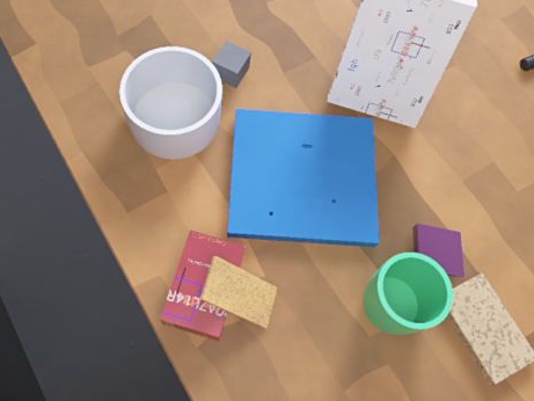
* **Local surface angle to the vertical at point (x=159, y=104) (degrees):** 90 deg
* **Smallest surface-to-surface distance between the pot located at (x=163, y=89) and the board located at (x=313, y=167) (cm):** 1.7 centimetres
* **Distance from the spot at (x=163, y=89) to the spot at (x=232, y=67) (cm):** 8.3 centimetres
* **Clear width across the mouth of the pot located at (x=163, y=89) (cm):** 9.4 centimetres
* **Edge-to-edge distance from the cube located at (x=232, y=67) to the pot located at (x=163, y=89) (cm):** 1.8 centimetres
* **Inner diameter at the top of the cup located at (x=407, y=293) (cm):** 5.7 centimetres
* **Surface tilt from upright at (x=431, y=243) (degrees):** 73 deg
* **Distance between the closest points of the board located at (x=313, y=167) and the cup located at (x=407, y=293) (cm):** 2.6 centimetres
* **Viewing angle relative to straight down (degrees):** 20 deg
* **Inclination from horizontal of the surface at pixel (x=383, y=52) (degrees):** 69 deg
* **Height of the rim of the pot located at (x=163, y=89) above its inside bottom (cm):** 6.2 centimetres
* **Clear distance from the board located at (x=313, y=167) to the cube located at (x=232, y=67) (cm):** 3.5 centimetres
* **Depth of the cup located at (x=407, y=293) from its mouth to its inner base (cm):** 6.9 centimetres
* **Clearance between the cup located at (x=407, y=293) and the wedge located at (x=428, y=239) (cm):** 1.0 centimetres
